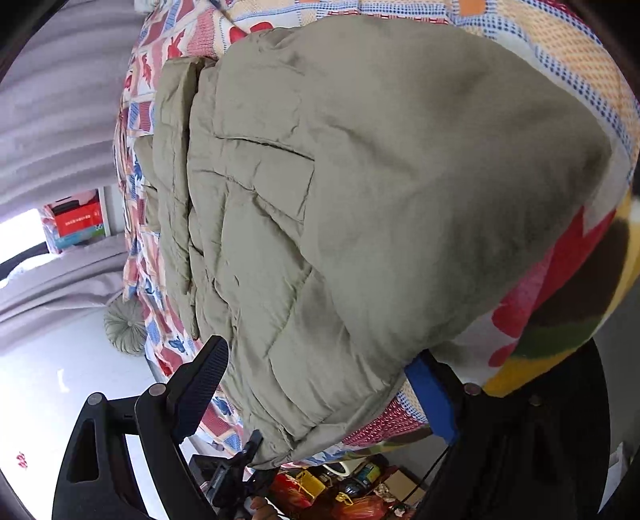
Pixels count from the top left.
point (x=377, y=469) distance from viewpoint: 103.1 centimetres.
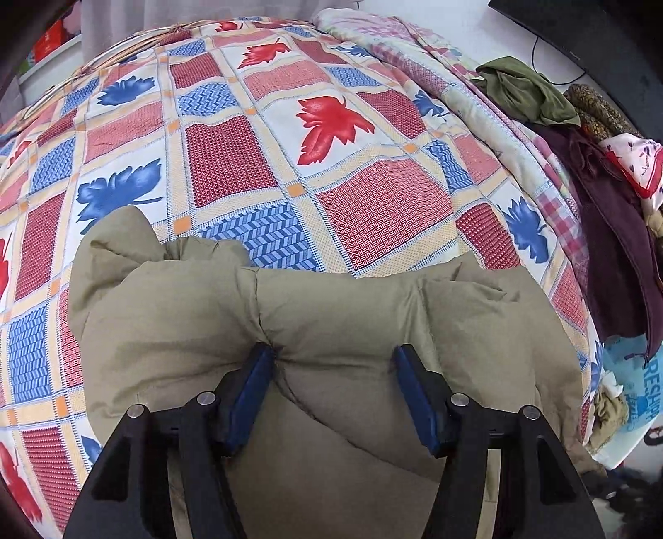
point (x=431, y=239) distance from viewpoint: 24.4 centimetres.
